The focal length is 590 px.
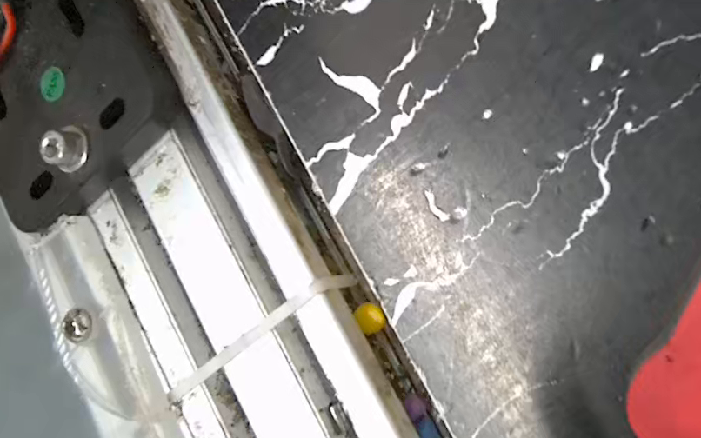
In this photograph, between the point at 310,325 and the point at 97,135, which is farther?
the point at 97,135

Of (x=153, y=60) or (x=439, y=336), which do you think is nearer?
(x=439, y=336)

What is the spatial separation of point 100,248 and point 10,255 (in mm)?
39

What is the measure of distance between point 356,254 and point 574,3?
0.085m

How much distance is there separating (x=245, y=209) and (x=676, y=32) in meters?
0.128

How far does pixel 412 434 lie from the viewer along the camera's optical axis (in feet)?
0.527

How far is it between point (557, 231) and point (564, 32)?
47mm

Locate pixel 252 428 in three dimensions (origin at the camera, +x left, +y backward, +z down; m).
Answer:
(0.026, -0.183, 0.056)

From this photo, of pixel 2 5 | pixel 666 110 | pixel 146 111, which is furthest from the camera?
pixel 2 5

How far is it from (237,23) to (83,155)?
0.061 meters

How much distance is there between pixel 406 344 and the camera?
15.8 centimetres

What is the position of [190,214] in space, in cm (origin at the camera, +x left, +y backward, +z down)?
(4.6, -19.6, -0.2)

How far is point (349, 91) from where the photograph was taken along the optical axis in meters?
0.168

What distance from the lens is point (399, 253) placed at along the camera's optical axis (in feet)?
0.524

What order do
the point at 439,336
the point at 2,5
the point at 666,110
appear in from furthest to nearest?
the point at 2,5
the point at 439,336
the point at 666,110

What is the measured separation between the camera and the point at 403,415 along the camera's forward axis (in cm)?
16.2

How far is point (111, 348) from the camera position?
0.206 meters

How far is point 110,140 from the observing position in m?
0.199

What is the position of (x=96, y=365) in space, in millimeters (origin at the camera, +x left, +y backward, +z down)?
(75, -208, 42)

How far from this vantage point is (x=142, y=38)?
201 millimetres

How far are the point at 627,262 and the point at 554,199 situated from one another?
0.023m

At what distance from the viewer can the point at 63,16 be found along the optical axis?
8.30 inches

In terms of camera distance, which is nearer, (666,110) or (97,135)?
(666,110)
